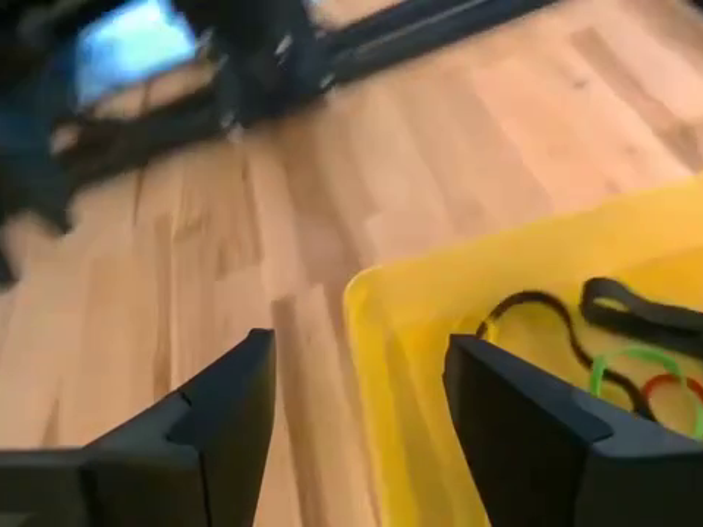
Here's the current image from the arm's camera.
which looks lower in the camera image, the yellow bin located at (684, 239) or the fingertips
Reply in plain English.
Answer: The fingertips are lower in the camera image.
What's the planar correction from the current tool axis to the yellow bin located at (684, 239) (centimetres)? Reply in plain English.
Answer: Move 21 centimeters right and 3 centimeters down.
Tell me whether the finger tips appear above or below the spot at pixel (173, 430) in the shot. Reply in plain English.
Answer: In the shot, the finger tips are above the spot at pixel (173, 430).
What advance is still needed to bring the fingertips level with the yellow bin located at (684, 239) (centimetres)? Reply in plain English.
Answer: 18 centimeters forward.
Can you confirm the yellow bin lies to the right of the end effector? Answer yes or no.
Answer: Yes
